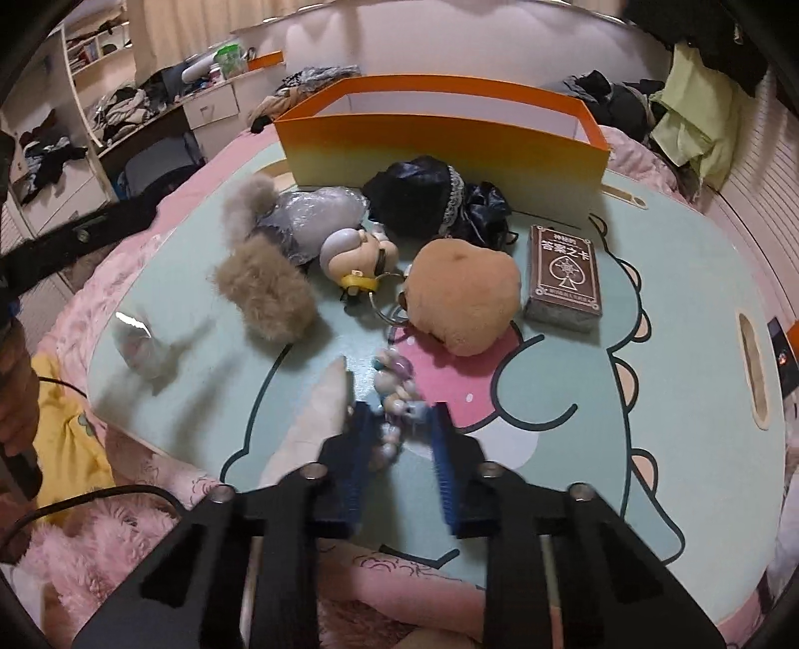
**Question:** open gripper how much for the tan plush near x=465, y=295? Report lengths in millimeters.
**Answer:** 50 mm

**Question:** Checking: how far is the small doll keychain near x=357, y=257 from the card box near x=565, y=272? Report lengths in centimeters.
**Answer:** 10.3 cm

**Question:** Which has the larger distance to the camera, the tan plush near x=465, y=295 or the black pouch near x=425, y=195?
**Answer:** The black pouch

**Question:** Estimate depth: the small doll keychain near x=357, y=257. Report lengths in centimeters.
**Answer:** 14.2 cm

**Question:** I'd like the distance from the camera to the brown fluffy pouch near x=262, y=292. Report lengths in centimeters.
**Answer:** 12.7 cm

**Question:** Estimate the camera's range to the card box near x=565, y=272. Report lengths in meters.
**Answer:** 0.136 m

